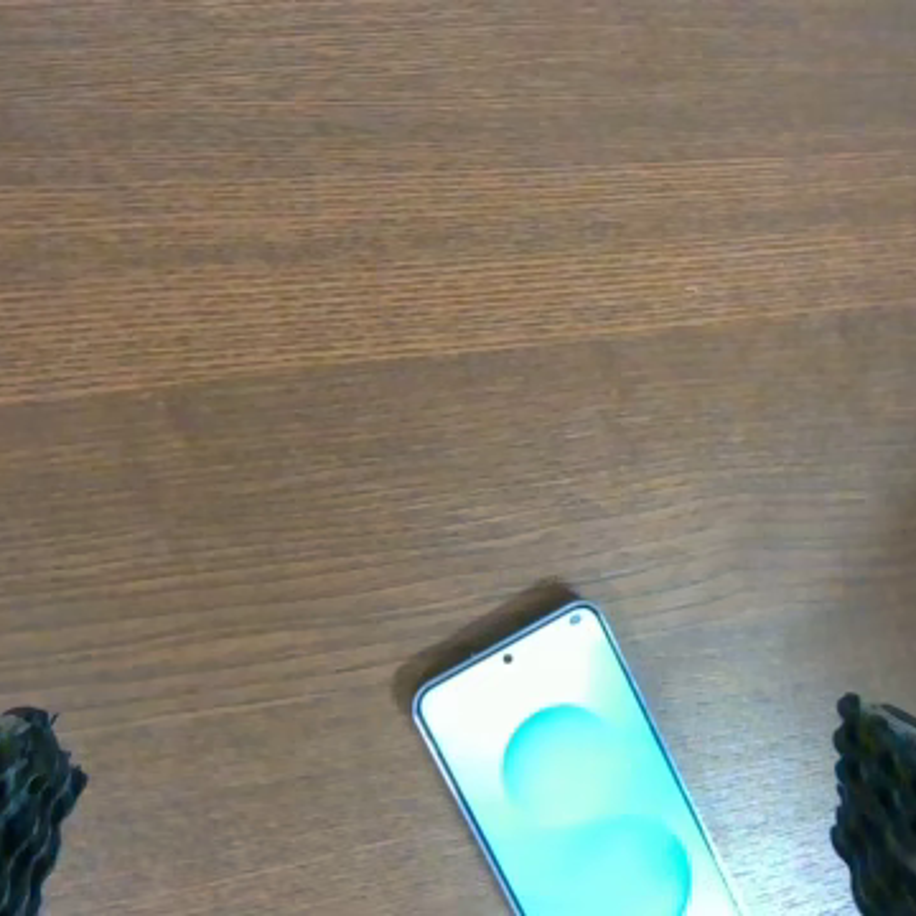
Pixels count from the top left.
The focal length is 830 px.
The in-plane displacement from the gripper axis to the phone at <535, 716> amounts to 2.5 centimeters right and 12.3 centimeters down.
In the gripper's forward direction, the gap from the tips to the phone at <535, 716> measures 13.6 centimeters.
